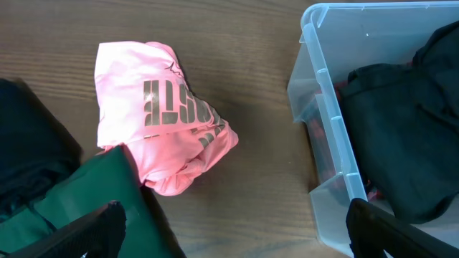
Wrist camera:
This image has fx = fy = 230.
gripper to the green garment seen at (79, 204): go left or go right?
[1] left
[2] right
1
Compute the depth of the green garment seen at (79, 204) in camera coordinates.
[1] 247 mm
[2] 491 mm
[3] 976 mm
1
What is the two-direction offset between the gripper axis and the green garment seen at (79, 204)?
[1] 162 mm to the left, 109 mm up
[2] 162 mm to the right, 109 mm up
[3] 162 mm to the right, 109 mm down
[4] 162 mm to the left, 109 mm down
4
